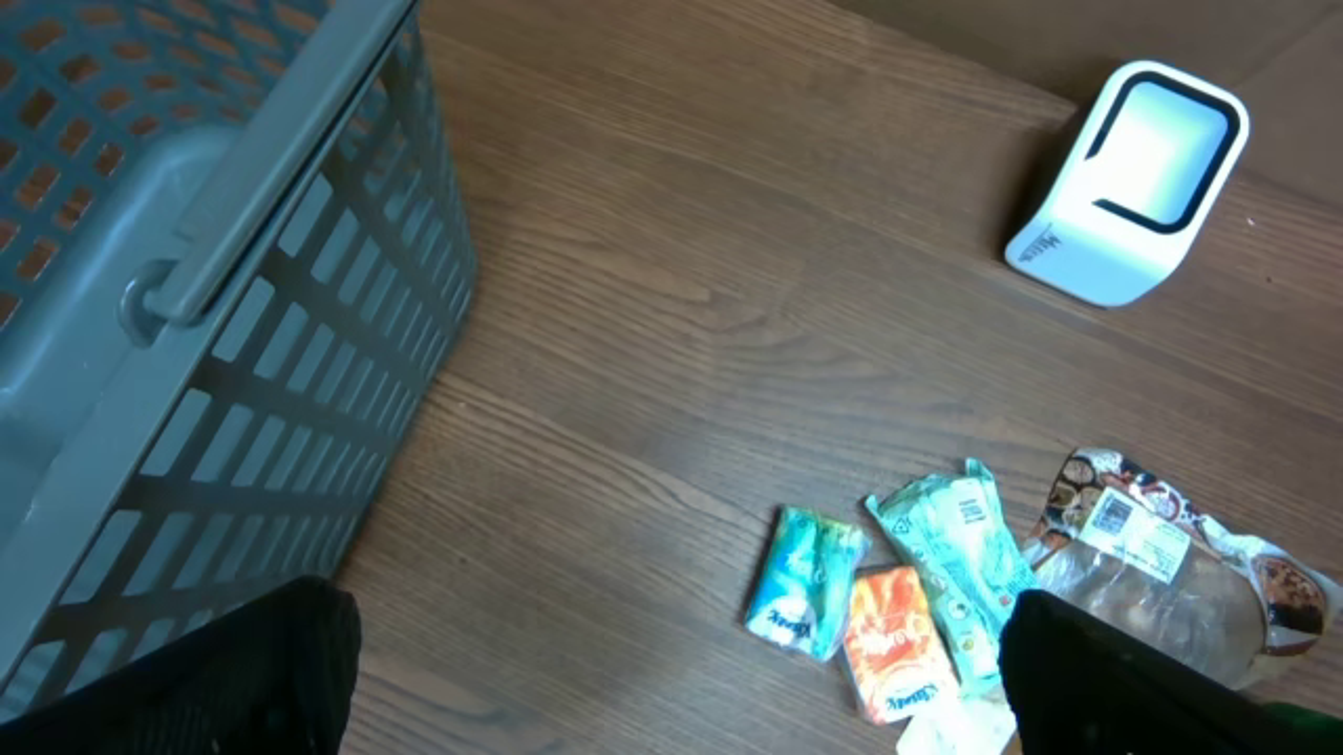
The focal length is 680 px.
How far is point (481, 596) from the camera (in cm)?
40.4
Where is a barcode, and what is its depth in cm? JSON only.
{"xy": [1113, 516], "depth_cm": 40.3}
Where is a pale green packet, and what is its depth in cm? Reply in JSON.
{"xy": [939, 516], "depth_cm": 40.3}
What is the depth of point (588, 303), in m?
0.451
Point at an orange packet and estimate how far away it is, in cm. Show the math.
Location: (892, 642)
Opposite edges: (848, 660), (934, 628)
Size in pixels = sqrt((934 - 848)^2 + (660 - 628)^2) = 92 px
True size: about 5.2 cm
Distance from the camera = focal length * true size / size in pixels = 680 * 5.2 / 92 = 38.4 cm
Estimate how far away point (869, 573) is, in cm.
41.7
